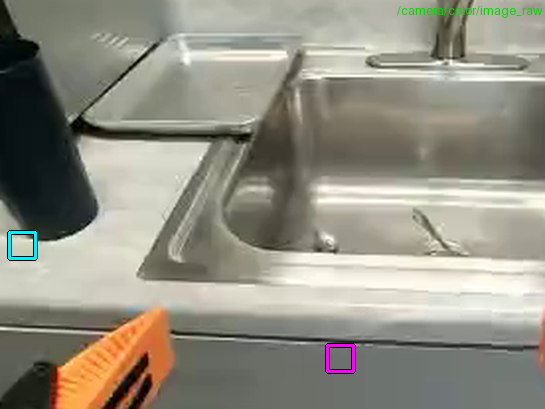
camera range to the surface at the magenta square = 43.1 centimeters.
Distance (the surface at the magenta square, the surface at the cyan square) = 33.4 centimeters.
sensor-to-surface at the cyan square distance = 51.6 centimeters.
